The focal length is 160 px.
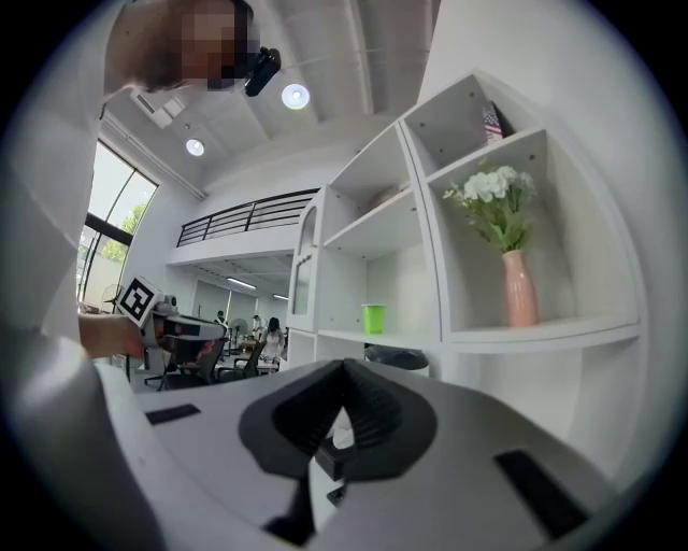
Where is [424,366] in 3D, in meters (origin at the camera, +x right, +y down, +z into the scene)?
(0.616, 0.710, 1.097)

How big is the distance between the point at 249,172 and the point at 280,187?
1.482 m

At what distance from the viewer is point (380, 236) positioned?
1.713 feet

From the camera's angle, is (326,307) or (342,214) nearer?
(326,307)

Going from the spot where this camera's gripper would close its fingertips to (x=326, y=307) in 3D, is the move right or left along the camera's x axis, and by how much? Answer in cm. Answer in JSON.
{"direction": "left", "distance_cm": 6.1}

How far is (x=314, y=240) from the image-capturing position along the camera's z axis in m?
0.638

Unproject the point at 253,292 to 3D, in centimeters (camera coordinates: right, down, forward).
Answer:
(-345.8, 62.5, 560.2)

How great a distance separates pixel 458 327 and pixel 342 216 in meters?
0.633

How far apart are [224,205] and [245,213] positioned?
3.626 feet

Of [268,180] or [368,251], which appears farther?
[268,180]

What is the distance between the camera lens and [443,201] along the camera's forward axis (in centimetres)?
29.7

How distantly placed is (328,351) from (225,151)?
250.98 inches

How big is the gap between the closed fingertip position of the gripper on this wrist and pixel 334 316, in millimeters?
491

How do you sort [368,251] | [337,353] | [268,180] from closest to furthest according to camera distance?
[337,353]
[368,251]
[268,180]

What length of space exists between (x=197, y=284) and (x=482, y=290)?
21.649 ft

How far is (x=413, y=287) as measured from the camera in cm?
53.6

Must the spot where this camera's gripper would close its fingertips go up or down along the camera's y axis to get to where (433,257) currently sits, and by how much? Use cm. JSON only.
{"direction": "up", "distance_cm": 8.4}

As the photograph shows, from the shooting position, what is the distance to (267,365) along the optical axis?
2232 mm

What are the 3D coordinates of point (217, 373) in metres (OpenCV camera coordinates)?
(-1.521, 1.175, 1.460)

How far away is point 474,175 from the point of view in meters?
0.214

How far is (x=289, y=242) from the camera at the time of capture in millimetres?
2473

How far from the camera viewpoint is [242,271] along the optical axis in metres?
4.056

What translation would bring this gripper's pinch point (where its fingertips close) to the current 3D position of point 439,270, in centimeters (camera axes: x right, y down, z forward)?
(16.3, -6.1, 14.1)

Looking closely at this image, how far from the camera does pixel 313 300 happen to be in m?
0.554

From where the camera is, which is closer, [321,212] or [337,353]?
[337,353]

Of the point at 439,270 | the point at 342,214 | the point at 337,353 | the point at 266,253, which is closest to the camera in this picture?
the point at 439,270

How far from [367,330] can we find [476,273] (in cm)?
30.6
